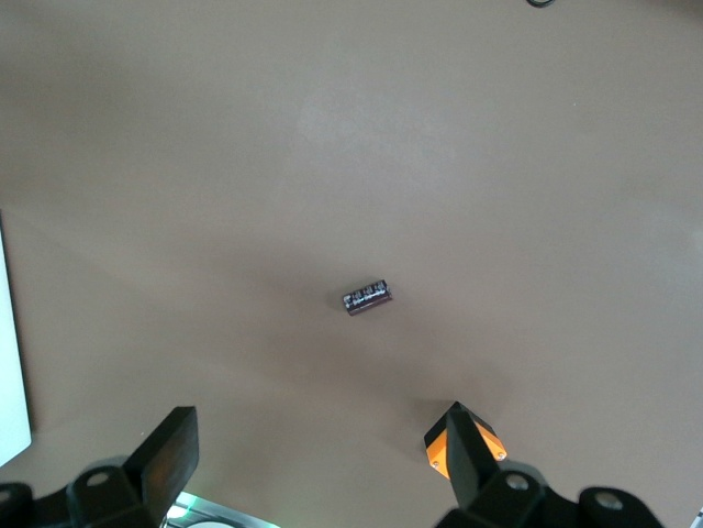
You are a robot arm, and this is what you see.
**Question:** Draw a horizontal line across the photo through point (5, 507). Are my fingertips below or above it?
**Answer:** The fingertips appear above point (5, 507) in the photo.

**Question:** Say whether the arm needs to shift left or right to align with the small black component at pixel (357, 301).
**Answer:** I'd say right.

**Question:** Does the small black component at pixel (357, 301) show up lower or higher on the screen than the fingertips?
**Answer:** In the photo, the small black component at pixel (357, 301) appears higher than the fingertips.

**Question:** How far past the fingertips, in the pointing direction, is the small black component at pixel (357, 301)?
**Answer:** The small black component at pixel (357, 301): 0.402m.

